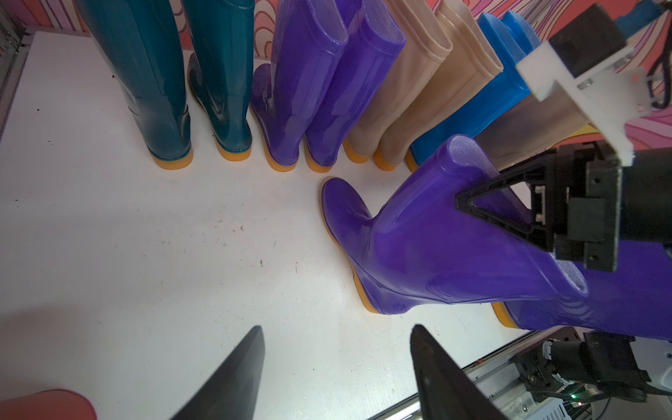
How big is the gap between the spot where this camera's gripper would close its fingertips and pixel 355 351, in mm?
313

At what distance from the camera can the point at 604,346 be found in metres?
0.365

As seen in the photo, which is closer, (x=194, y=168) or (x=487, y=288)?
(x=487, y=288)

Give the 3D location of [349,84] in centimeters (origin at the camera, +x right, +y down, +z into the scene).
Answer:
(1.6, -15.0, 30.8)

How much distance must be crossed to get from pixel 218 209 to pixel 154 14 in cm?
24.5

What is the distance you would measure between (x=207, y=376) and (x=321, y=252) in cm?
21.9

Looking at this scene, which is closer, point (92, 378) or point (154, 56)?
point (154, 56)

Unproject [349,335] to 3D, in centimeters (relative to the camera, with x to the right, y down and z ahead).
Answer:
(1.9, 19.1, 37.0)

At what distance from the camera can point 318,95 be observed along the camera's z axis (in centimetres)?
29.3

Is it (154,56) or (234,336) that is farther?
(234,336)

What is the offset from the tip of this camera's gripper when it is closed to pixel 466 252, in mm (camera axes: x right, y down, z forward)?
(126, -8, 134)

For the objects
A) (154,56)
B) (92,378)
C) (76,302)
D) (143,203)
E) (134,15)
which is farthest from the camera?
(143,203)

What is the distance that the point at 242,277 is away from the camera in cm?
35.6

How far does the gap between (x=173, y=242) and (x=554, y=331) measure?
715mm

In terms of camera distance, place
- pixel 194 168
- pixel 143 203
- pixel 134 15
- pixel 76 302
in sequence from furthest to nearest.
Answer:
pixel 194 168 > pixel 143 203 > pixel 76 302 > pixel 134 15

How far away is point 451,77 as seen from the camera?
0.364 metres

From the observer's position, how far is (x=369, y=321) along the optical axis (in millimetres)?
389

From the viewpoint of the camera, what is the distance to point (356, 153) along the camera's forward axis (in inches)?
19.90

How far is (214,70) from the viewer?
29.5cm

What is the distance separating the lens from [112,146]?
0.376 metres

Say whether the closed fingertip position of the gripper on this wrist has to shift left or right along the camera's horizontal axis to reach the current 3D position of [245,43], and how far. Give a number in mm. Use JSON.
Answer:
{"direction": "left", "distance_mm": 97}

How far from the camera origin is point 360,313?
1.280 feet

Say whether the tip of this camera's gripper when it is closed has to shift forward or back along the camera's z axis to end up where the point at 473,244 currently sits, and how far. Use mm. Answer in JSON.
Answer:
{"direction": "forward", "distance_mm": 128}

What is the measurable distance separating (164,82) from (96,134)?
222 millimetres

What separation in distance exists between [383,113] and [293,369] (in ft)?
1.312

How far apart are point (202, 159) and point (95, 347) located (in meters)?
0.277

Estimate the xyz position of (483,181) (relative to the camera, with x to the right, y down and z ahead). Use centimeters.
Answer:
(12.8, -2.0, 20.5)
